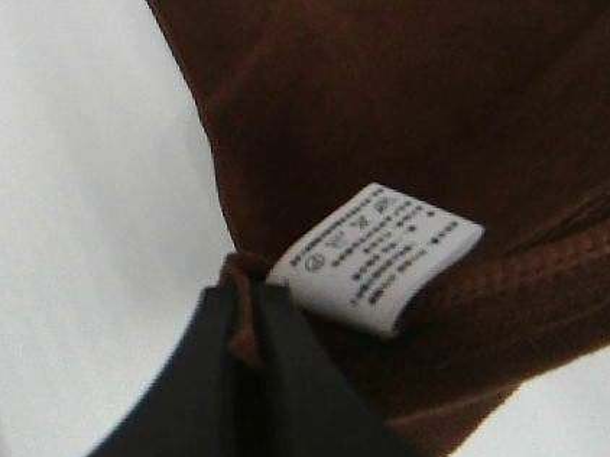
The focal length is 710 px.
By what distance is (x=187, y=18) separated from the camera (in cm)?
37.4

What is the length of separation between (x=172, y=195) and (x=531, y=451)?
220mm

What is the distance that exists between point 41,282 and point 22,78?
0.11 m

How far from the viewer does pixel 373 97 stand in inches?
14.83

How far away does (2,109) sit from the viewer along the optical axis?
1.182ft

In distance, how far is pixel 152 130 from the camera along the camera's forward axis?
0.37 metres

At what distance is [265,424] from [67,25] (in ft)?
1.09

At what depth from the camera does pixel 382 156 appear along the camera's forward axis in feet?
1.23

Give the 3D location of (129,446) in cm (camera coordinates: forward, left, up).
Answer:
(7.4, 1.8, -2.2)

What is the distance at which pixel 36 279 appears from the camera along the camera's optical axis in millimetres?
357

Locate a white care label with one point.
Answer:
(373,266)

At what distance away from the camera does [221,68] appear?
37.3cm

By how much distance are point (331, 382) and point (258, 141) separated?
290 mm

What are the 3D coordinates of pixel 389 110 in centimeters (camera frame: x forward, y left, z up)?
(37.7, -4.4, 6.2)

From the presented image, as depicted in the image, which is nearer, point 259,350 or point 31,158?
point 259,350

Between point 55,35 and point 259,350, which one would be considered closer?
point 259,350

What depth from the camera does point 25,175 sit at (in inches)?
14.16
